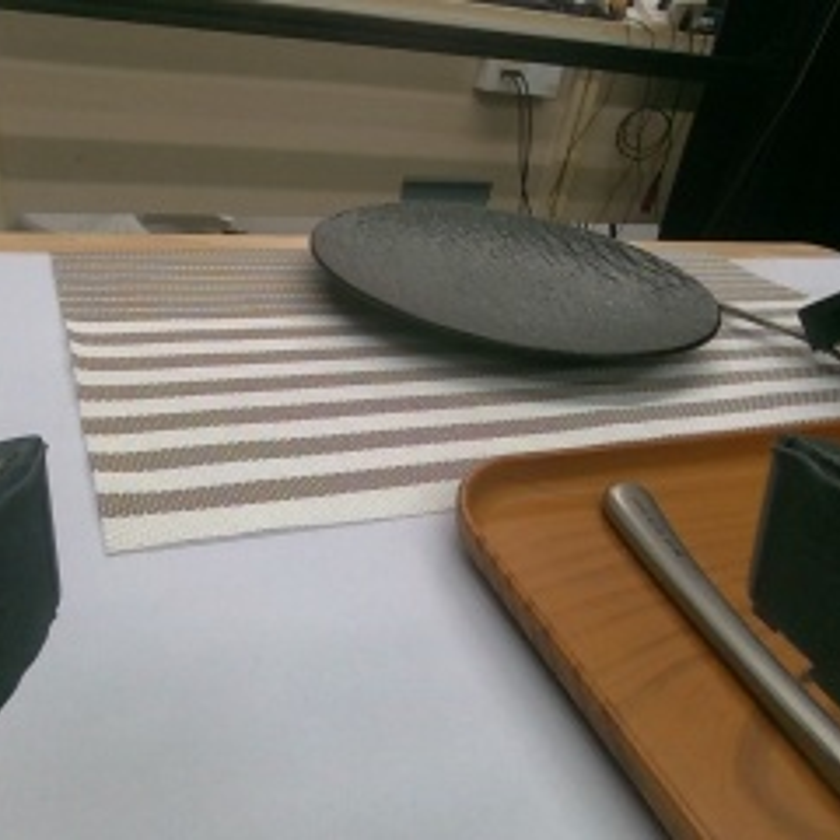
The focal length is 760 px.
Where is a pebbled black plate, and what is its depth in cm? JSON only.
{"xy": [523, 281], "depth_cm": 41.5}
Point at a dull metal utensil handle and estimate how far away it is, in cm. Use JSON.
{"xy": [834, 757], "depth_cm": 16.7}
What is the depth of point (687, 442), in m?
0.272
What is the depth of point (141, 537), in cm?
21.4
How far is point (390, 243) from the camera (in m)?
0.422
